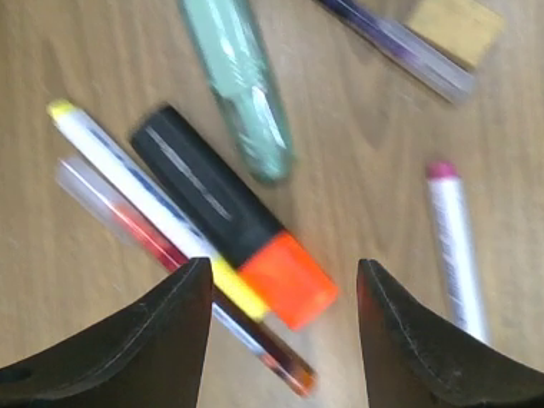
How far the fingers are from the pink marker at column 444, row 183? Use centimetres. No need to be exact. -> about 10 centimetres
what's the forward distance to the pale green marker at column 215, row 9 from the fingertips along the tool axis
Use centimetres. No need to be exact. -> about 12 centimetres
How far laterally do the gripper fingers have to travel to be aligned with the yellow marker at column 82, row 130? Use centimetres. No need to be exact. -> left: 9 centimetres
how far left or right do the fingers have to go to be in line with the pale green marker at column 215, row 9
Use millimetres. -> left: 30 millimetres
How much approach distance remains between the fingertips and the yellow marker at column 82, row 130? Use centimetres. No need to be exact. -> about 9 centimetres
